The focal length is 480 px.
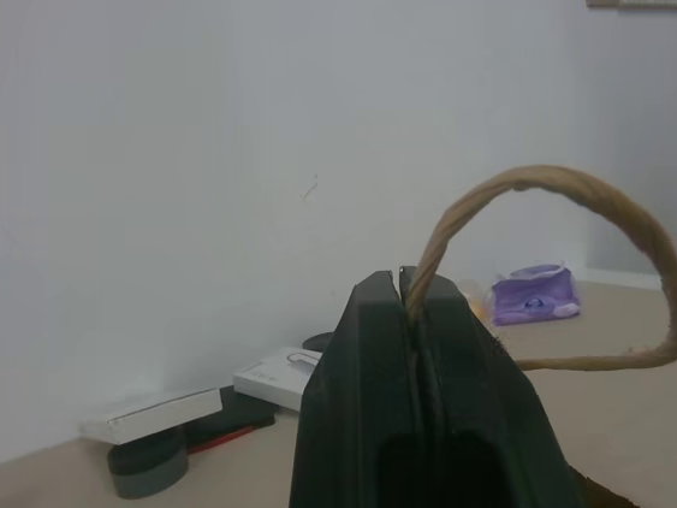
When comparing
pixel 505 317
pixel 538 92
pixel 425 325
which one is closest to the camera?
pixel 425 325

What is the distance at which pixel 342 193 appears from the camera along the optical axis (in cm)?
70.0

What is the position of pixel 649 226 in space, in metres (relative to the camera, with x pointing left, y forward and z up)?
(-0.043, 0.063, 0.004)

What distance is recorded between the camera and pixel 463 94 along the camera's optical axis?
77.4 centimetres

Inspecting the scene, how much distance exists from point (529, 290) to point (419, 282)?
653 mm

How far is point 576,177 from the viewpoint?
6.1 centimetres

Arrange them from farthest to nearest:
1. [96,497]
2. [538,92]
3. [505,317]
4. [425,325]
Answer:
1. [538,92]
2. [505,317]
3. [96,497]
4. [425,325]

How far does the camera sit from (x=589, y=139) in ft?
2.855

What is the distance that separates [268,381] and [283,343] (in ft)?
0.421

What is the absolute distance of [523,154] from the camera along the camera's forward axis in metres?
0.817

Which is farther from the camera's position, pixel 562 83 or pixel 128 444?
pixel 562 83

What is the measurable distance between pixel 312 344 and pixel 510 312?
0.932 ft

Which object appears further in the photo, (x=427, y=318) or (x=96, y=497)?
(x=96, y=497)

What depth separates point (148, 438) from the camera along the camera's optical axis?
0.459 m

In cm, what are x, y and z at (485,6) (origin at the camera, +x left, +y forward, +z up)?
(-24.6, 77.9, 41.6)

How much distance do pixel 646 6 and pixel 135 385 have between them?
113.0 cm

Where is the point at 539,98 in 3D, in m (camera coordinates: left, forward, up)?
(-0.356, 0.822, 0.278)

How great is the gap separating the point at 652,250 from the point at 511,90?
82.8 centimetres

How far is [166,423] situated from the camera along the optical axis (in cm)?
45.7

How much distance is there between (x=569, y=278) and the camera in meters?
0.667

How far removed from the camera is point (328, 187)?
2.266ft
